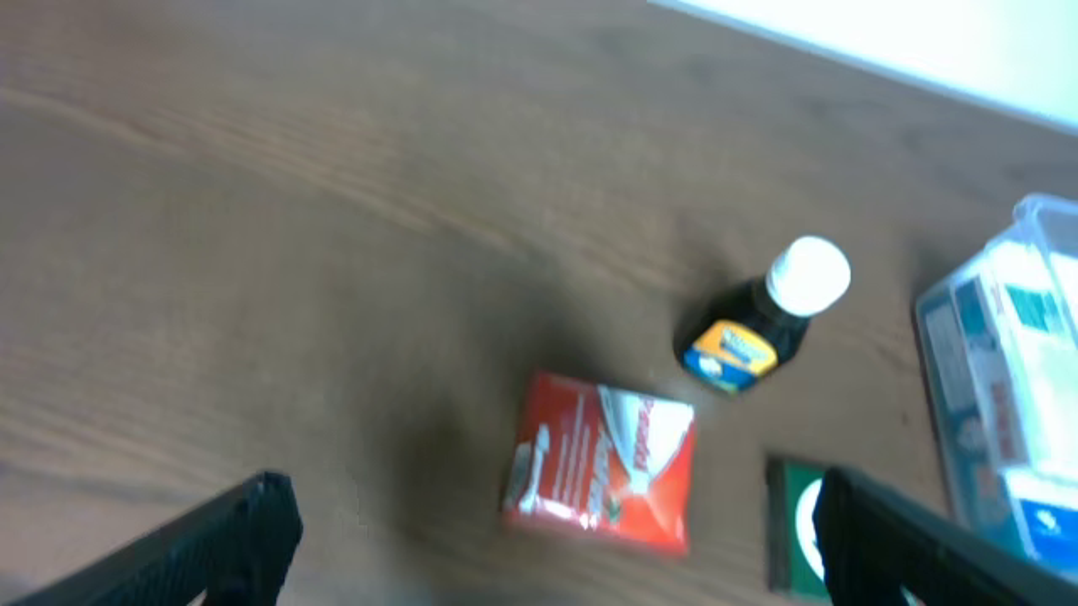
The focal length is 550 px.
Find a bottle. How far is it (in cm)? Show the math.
Pixel: (738, 342)
Edge pixels: (743, 282), (794, 352)
Size in the image = √((794 - 743)² + (352 - 282)²) = 87 px
Real size ≈ 4.2 cm
Distance = focal length · real size / size in the image = 550 · 4.2 / 87 = 26.6 cm
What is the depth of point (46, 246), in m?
0.29
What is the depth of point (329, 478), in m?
0.26
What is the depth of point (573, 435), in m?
0.26
